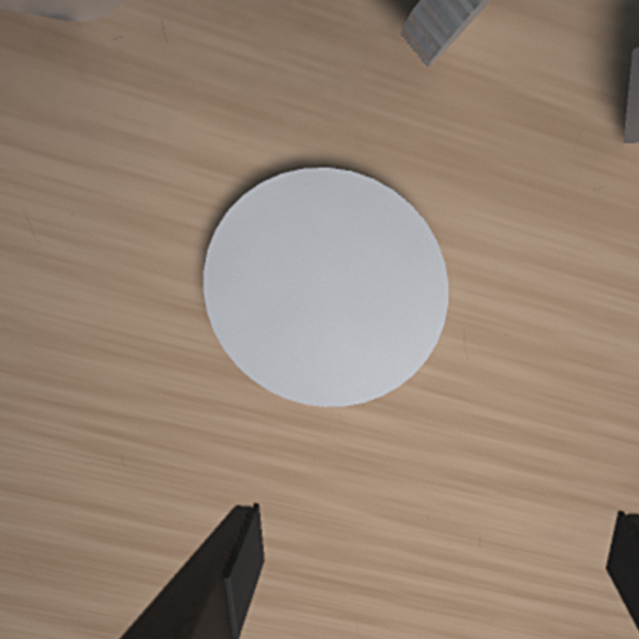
The forward distance from the fingertips along the tool axis to point column 51, row 25 is 12 cm.
The coaster near column 325, row 287 lies roughly 13 cm from the fingertips.
From the end effector fingertips to point column 342, row 391 it is 12 cm.
Pointing the TCP at point column 51, row 25 means moving it in the image up.
Horizontally, point column 51, row 25 is offset from the gripper to the left.
